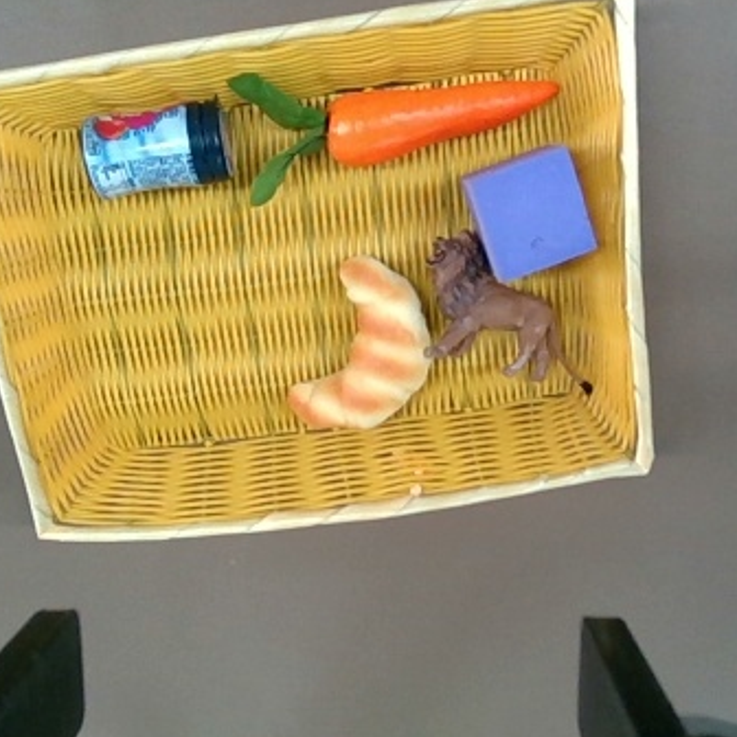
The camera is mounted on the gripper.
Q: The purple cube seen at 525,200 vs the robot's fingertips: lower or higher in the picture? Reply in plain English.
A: In the picture, the purple cube seen at 525,200 appears higher than the robot's fingertips.
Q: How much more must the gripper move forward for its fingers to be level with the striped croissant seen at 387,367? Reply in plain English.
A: 36.5 centimeters or so.
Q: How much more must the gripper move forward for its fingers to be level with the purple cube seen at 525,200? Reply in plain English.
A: 32.9 centimeters or so.
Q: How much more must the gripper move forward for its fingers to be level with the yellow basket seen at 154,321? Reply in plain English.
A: 39.5 centimeters or so.
